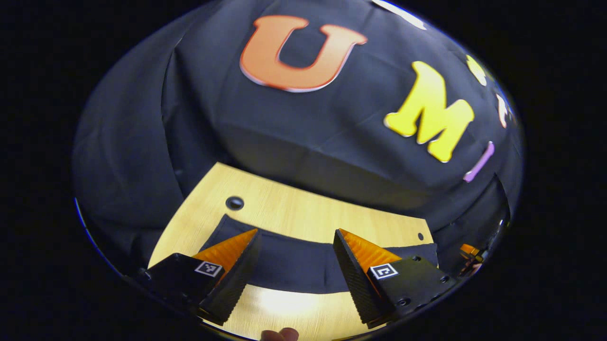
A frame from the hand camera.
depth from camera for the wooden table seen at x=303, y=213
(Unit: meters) 0.458 m, roughly.
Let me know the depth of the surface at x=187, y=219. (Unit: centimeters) Its depth is about 30.1 cm.
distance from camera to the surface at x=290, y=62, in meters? That's 0.274 m.
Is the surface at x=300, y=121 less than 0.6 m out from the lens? yes
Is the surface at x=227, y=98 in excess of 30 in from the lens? no
